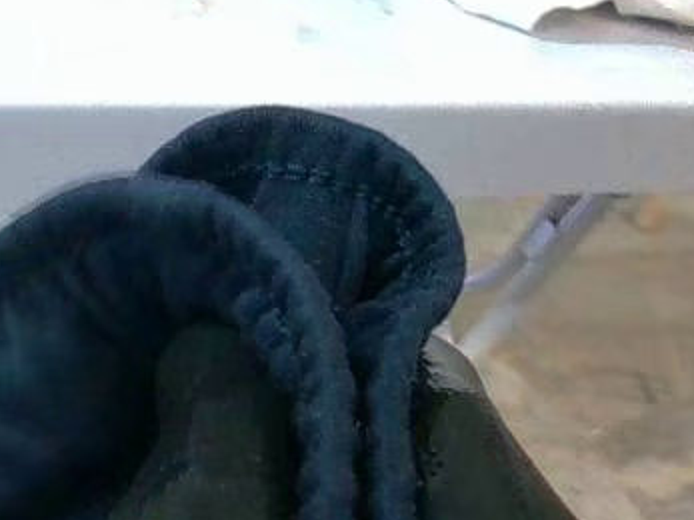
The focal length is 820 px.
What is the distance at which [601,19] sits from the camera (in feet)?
1.381

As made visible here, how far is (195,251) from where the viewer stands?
0.261 feet

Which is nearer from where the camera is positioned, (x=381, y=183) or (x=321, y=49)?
(x=381, y=183)

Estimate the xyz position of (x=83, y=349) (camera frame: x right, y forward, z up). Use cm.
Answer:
(-2.9, 8.7, -1.0)

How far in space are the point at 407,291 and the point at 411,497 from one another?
2.6 cm

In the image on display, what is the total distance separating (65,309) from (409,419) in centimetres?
4.1

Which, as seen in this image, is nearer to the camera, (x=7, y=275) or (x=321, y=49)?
(x=7, y=275)

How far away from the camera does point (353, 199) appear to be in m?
0.089

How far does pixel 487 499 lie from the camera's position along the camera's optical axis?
6.2cm

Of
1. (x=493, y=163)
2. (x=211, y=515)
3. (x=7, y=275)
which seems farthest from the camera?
(x=493, y=163)

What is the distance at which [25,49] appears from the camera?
31.2cm

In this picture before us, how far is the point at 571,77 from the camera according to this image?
0.355 meters

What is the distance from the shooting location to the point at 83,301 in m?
0.085

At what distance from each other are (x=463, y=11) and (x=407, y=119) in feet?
0.362

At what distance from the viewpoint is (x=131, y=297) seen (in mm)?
84

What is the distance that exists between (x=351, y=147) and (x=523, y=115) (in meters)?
0.257

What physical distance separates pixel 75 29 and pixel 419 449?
0.314 metres

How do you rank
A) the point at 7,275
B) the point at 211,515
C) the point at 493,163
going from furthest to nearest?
the point at 493,163
the point at 7,275
the point at 211,515

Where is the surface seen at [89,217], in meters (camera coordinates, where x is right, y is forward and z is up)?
(-0.027, 0.082, 0.004)

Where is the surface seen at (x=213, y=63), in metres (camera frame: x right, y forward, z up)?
(-0.054, 0.325, 0.079)

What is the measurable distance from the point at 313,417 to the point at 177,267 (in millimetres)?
25

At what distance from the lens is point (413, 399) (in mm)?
72

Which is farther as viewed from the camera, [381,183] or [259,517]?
[381,183]
